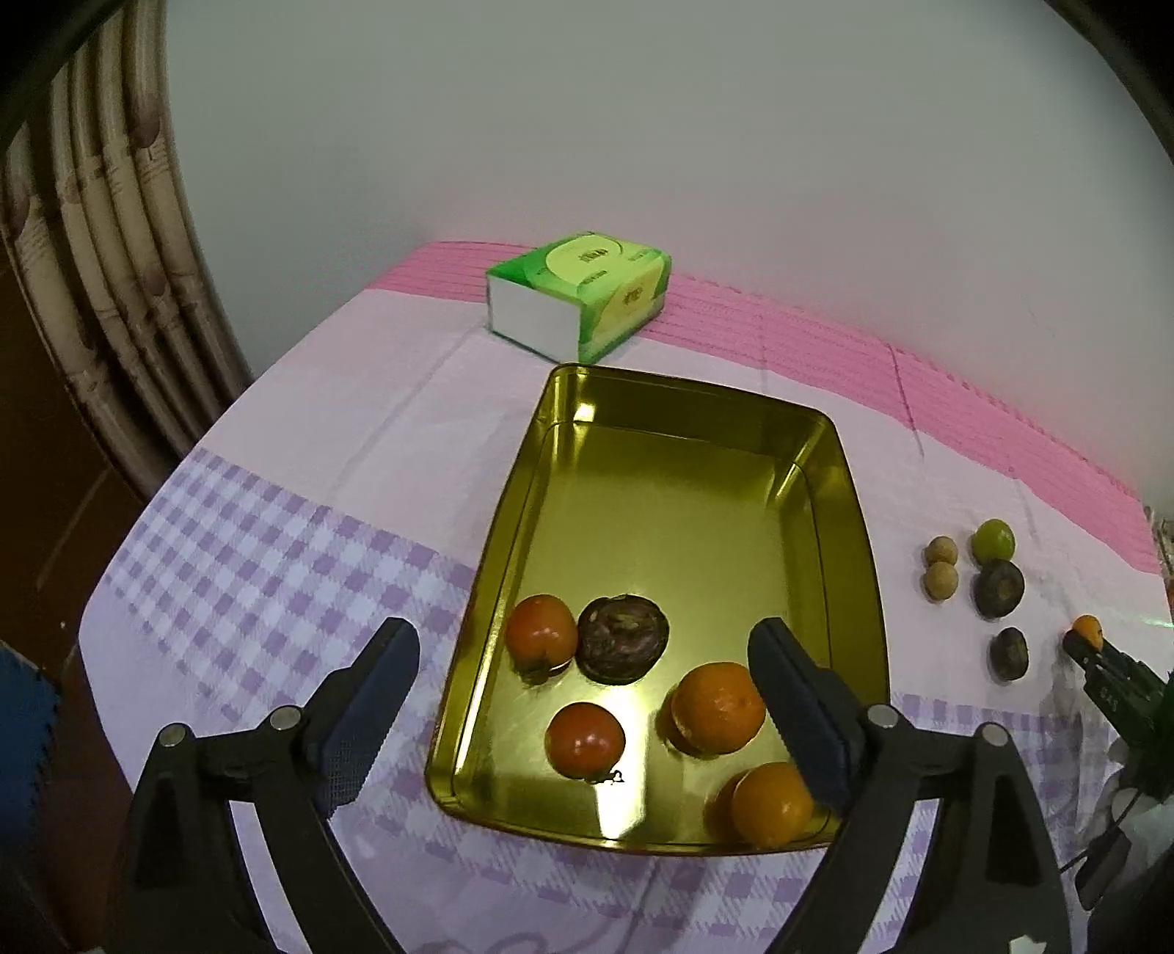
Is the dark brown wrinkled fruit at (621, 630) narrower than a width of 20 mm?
No
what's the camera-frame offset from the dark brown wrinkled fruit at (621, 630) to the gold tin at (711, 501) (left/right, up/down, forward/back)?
Right: 59 mm; up: 53 mm; forward: 74 mm
